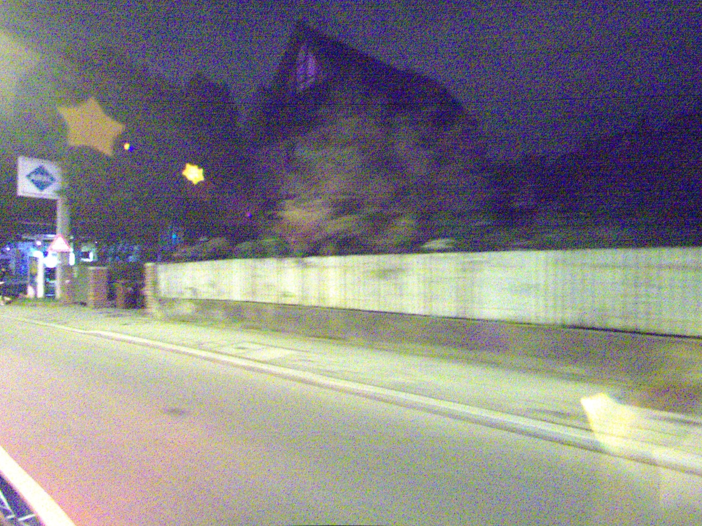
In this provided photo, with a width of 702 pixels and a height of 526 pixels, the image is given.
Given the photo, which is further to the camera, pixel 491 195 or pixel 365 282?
pixel 491 195

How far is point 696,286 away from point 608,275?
0.93m

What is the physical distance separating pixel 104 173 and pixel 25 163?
15.0 feet

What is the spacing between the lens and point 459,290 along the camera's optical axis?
6522 mm

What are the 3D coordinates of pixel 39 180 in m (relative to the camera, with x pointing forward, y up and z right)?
(19.41, 3.63, -14.10)

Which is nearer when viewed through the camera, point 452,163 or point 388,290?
point 388,290

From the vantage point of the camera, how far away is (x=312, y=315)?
8337 millimetres

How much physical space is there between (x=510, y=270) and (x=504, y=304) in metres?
0.47

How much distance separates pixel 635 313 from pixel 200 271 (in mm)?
9270

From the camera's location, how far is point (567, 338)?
18.0ft

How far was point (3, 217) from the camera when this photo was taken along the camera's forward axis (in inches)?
1080

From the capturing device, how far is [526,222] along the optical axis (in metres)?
6.70

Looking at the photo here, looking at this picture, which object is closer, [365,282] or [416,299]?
[416,299]

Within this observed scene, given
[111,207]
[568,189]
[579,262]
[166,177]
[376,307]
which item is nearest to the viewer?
[579,262]

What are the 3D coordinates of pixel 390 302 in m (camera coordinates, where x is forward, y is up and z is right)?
(7.32, -0.64, 0.66)

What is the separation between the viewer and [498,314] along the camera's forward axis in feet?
20.3

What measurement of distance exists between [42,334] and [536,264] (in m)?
10.9

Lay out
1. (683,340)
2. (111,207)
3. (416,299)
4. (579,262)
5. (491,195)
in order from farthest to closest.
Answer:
(111,207) > (491,195) > (416,299) > (579,262) > (683,340)

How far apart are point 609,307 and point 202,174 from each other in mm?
28399

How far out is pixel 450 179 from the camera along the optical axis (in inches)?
316

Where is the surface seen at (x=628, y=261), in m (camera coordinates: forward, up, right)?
(5.19, 0.02, 3.22)

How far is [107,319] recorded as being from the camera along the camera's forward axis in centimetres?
1315

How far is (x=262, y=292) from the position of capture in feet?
31.0
